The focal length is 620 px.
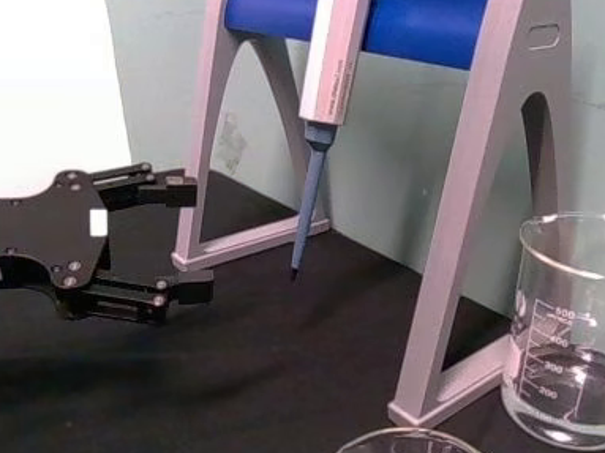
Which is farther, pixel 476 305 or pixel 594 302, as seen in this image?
pixel 476 305

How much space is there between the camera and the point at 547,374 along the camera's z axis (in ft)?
1.090

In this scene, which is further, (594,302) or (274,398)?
(274,398)

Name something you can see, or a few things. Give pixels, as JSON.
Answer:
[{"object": "straight-walled clear glass beaker", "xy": [593, 335]}]

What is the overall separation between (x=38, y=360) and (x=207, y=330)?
0.117 m

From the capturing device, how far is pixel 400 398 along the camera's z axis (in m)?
0.366

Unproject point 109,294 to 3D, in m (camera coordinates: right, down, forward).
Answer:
(-0.094, 0.034, 0.313)

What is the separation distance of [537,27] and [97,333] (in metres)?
0.363

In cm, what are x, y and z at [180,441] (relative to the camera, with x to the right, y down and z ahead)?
(-7.1, 12.6, 36.3)

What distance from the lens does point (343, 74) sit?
15.07 inches

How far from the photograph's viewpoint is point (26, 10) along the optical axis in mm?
957

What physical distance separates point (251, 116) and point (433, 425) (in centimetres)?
47.4

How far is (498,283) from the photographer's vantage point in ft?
1.597

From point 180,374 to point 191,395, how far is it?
0.025 meters

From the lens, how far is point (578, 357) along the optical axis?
0.320 m

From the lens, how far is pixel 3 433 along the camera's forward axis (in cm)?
37.4

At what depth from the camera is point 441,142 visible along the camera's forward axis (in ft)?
1.664

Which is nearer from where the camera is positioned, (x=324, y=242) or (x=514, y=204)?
(x=514, y=204)
